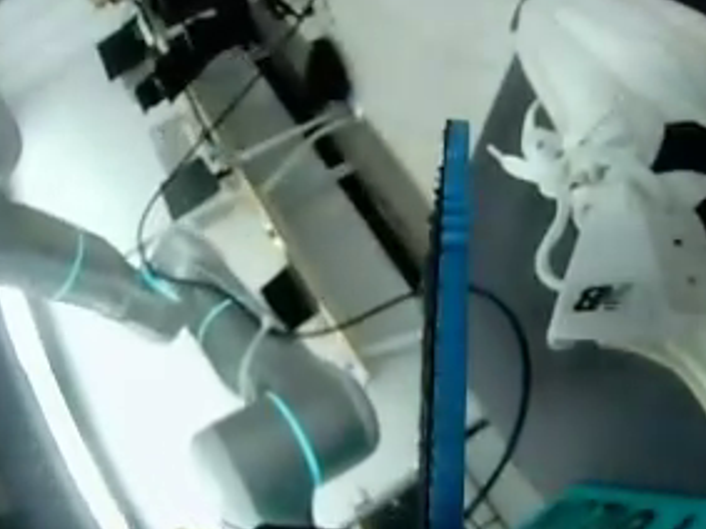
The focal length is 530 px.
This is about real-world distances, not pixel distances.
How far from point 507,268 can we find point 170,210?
3.01 metres

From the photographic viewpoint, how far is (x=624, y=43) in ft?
0.67

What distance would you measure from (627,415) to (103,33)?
196.43 inches

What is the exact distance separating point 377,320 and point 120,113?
266.3cm

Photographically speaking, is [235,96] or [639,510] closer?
[639,510]

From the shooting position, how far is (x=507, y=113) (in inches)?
16.20

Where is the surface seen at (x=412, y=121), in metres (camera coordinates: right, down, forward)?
(0.259, -0.688, 2.437)

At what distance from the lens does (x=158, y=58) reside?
377.5 cm

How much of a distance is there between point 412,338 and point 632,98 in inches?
111.76

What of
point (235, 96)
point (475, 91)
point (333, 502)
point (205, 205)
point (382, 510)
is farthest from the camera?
point (235, 96)

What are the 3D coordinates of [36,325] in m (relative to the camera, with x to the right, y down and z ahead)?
(-2.326, 0.288, 3.347)

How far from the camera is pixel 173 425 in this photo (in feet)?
10.22

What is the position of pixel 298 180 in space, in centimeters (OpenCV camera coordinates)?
(-38.4, -58.2, 360.8)

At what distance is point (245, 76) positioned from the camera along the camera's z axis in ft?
12.85

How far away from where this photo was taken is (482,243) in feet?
1.90

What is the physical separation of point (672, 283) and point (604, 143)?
0.07 m

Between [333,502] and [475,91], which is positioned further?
[333,502]

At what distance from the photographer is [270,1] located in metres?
2.87

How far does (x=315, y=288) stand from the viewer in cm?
275.5

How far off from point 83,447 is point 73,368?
24.40 inches

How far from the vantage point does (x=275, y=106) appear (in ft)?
12.62

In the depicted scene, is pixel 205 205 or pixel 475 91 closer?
pixel 475 91

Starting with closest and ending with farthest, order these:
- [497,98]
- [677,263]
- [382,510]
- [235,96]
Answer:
1. [677,263]
2. [497,98]
3. [382,510]
4. [235,96]
